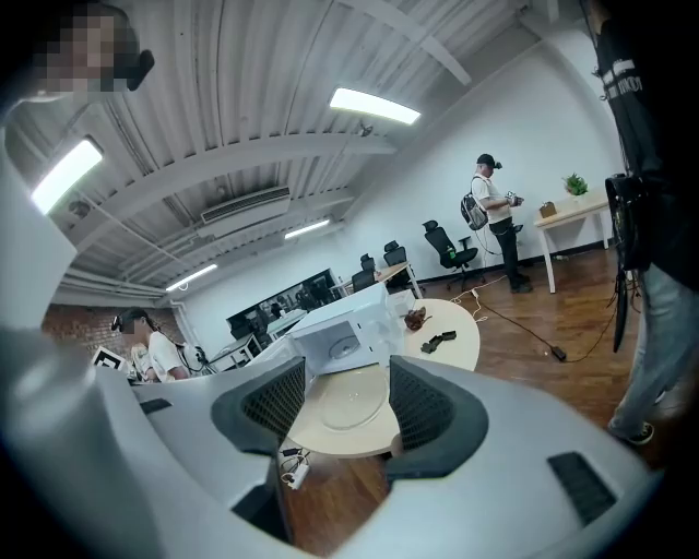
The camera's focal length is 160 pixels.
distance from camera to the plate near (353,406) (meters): 0.44
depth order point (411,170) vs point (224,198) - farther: point (411,170)
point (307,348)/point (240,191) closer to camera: point (307,348)
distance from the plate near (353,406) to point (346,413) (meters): 0.03
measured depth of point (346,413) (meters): 0.43
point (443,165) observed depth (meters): 2.11
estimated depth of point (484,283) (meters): 2.07
